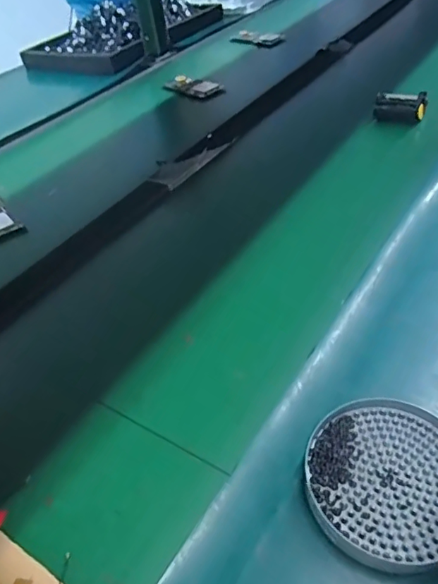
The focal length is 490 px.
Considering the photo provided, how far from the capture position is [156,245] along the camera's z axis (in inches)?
26.80

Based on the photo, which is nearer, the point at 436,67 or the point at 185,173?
the point at 185,173

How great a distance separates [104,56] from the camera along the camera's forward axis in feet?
3.391

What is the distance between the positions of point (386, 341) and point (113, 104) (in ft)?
2.473

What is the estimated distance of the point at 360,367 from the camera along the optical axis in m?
0.403

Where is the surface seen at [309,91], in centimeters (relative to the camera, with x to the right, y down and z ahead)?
(19.2, -42.2, 103.8)

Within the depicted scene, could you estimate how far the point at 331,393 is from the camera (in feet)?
1.274

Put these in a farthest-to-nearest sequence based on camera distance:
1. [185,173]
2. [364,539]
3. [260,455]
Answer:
[185,173], [260,455], [364,539]

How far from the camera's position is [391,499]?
0.319 metres

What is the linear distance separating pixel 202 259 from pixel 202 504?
0.443 meters

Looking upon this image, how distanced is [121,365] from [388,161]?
1.663ft

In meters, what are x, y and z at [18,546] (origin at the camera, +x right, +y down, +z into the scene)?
(-0.138, 0.176, 0.336)

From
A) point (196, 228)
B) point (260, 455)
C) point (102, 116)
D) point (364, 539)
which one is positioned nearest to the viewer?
point (364, 539)

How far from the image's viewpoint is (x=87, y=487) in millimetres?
367

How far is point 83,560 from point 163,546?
0.054 m

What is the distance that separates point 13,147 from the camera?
0.833m

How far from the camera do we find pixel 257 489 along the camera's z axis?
34.0 centimetres

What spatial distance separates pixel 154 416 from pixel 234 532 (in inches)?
4.92

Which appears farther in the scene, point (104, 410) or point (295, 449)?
point (104, 410)

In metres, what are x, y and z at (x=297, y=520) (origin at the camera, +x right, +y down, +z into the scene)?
(0.054, 0.155, 0.326)

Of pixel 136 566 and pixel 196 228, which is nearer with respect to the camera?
pixel 136 566

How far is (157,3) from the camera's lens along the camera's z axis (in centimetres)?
101.3

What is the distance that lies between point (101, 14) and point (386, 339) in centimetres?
100.4
